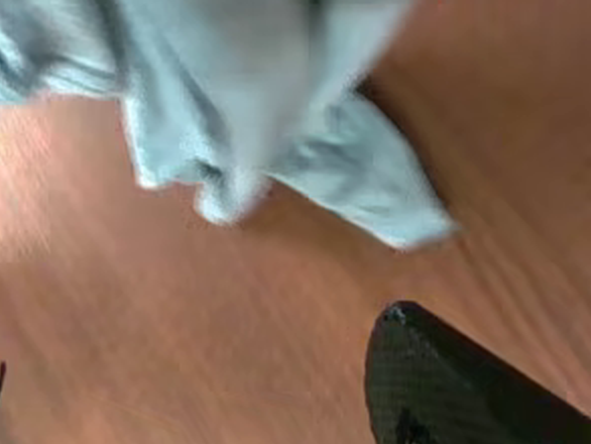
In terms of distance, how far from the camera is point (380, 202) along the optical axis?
39.0 cm

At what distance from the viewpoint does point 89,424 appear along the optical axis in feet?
1.339

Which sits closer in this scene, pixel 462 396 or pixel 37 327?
pixel 462 396

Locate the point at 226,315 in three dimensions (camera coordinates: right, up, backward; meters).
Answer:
(-0.044, -0.059, -0.407)

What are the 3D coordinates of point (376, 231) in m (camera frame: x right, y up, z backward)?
(0.045, -0.005, -0.395)

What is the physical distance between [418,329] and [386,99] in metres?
0.338

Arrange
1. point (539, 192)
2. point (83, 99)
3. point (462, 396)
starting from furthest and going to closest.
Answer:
1. point (83, 99)
2. point (539, 192)
3. point (462, 396)

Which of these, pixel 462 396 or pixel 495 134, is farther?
pixel 495 134

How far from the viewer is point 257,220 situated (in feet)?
1.354

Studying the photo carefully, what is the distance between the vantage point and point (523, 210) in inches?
15.54

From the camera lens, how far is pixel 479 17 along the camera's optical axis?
0.413 metres

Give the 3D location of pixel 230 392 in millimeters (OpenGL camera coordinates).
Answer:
(-40, -105, -401)

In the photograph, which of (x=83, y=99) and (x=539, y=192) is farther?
(x=83, y=99)

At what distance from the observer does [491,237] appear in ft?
1.295

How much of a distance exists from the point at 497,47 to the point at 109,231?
0.858 ft

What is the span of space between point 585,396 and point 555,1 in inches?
8.72

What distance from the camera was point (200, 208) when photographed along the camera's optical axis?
0.417 meters

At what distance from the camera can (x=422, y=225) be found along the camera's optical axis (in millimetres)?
394

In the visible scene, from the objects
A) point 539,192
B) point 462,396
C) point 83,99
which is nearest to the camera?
point 462,396

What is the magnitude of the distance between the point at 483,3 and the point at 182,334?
0.269m

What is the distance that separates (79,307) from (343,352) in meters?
0.173

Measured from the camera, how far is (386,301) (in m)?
0.397

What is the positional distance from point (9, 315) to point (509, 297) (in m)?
0.316
